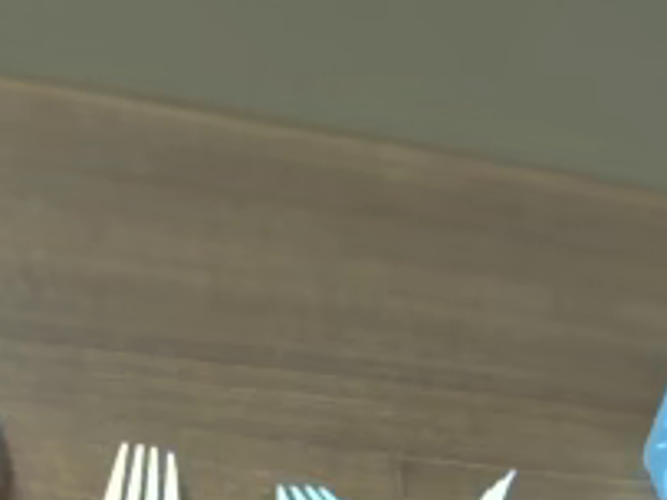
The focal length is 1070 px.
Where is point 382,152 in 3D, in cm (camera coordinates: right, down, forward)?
(2.8, -5.6, 62.0)

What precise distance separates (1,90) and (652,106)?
37.1 centimetres

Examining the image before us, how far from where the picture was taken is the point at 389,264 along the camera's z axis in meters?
0.511

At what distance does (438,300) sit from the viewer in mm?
491

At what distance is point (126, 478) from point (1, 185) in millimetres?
200

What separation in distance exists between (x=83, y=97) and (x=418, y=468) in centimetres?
31.9

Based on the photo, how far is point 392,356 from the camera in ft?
1.462

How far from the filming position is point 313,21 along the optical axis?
1.955ft

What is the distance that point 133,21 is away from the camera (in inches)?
23.30

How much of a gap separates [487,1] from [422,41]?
1.64 inches

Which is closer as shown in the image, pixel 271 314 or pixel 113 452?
pixel 113 452

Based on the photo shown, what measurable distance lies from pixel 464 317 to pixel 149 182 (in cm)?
16.9

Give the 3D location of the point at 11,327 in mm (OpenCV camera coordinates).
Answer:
(-123, 30, 403)

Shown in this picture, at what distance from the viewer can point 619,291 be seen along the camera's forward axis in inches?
21.24

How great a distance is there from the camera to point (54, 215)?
1.582ft

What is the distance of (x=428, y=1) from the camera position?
1.940 feet

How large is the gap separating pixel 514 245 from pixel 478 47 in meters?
0.122

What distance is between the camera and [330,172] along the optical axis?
583mm

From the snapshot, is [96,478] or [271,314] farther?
[271,314]

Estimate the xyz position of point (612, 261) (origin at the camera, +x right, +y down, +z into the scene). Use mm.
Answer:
(146, 6, 568)
